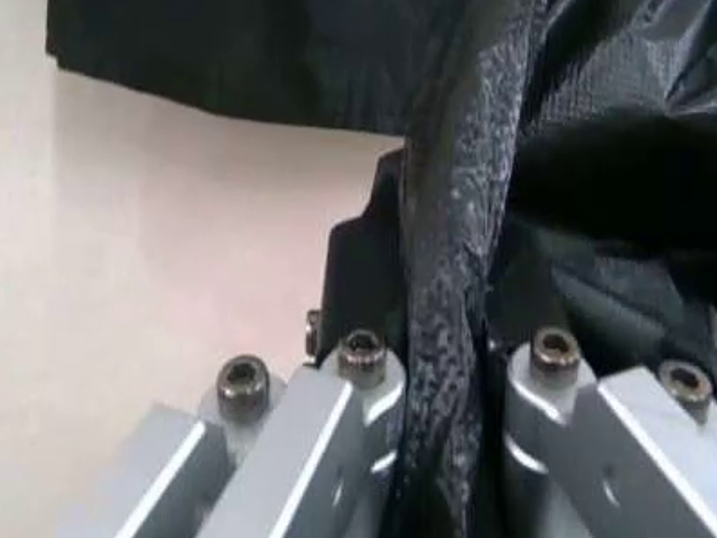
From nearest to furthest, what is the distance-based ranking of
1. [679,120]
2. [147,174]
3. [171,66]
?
[679,120], [171,66], [147,174]

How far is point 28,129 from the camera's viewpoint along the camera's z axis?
348mm

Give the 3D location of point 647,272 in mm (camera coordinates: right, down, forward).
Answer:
(75, 1, 151)

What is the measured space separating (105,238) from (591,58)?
347mm

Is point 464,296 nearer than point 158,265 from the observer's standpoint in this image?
Yes

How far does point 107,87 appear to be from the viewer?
357 millimetres

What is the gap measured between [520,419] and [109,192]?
35.3cm

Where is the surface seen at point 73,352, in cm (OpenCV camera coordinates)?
(-20.1, 4.4, 42.6)

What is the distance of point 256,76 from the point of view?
0.336 meters

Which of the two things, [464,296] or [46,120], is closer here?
[464,296]

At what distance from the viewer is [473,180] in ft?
0.339

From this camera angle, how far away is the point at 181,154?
392 mm

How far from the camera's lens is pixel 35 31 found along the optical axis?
1.072 feet

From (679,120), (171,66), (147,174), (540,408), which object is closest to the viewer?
(540,408)

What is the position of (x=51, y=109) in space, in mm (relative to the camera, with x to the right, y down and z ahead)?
(-182, -71, 349)

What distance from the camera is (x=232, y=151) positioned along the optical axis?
0.404 m

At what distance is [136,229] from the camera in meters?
0.402

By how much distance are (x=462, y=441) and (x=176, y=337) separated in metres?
0.391

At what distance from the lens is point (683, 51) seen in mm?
130

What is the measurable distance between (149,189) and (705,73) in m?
0.340

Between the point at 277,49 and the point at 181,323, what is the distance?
7.48 inches

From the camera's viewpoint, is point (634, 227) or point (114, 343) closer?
point (634, 227)

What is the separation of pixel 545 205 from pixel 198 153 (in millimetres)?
299
